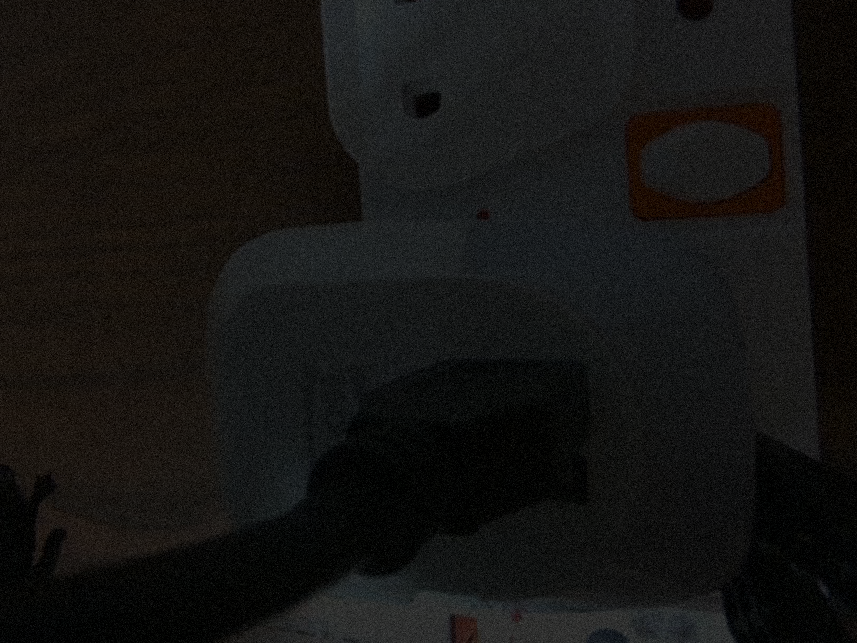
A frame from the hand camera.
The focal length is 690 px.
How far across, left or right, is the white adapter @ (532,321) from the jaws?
2.1 cm to the right
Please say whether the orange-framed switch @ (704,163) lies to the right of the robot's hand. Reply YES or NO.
YES
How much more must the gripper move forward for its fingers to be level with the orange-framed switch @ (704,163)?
2.2 cm
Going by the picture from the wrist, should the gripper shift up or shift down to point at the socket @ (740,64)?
up
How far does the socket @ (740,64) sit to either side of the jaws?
5.7 cm to the right
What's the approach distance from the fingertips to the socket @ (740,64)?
2.7 cm
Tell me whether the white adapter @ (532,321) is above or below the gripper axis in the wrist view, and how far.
3.5 cm up
